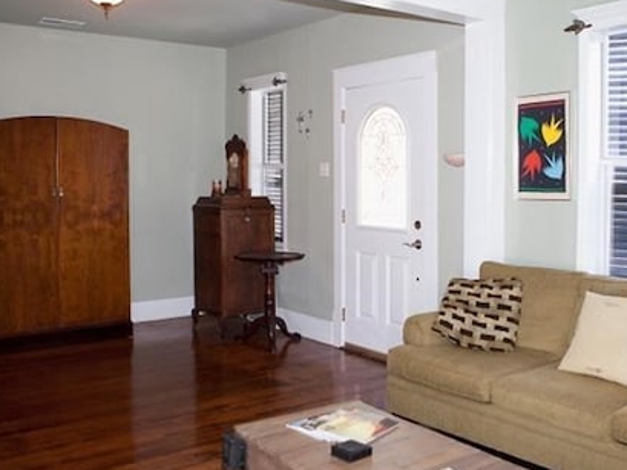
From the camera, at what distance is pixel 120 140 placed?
6.44 meters

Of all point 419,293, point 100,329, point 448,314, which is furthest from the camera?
point 100,329

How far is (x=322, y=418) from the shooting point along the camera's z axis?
301 cm

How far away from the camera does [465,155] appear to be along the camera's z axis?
4686 mm

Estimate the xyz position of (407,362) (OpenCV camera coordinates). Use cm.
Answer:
(48, 65, 391)

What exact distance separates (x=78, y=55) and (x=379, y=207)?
3.08 m

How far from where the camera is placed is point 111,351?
6.02m

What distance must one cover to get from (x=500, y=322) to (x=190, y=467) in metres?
1.68

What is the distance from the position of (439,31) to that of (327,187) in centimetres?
168

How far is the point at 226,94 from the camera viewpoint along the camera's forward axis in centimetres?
751

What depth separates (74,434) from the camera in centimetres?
409

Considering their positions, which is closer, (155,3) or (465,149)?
(465,149)

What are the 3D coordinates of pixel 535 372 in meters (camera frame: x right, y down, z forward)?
(1.03, 0.64, 3.49)

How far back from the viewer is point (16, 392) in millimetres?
4908

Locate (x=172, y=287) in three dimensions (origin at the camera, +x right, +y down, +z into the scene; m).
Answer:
(-1.33, 0.49, 7.39)

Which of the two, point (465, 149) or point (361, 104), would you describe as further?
point (361, 104)

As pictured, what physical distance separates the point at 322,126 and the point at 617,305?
321 cm

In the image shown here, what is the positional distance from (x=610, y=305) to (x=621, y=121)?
110cm

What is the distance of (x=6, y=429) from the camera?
4198 mm

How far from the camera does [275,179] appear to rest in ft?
22.9

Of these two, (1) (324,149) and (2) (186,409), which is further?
(1) (324,149)

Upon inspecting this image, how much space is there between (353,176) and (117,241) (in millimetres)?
2079

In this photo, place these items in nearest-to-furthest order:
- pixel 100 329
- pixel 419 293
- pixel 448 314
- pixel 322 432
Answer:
pixel 322 432 → pixel 448 314 → pixel 419 293 → pixel 100 329
